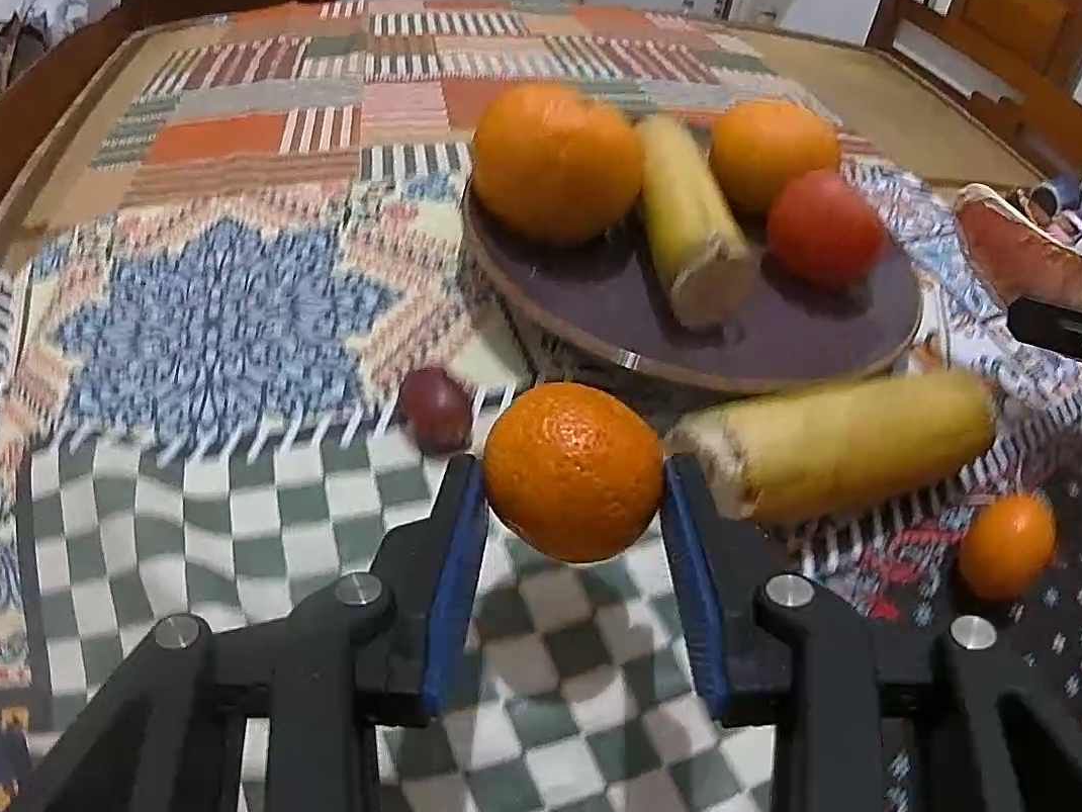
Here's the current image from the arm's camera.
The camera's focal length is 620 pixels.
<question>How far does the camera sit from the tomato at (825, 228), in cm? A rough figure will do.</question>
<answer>23</answer>
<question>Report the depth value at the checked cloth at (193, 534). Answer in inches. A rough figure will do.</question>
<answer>5</answer>
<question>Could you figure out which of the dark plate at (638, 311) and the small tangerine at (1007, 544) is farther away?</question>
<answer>dark plate</answer>
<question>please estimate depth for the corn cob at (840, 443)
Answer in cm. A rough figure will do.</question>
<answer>16</answer>
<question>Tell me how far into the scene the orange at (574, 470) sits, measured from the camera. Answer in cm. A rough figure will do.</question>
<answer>11</answer>
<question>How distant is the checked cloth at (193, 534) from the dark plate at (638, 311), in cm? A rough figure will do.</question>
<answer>16</answer>
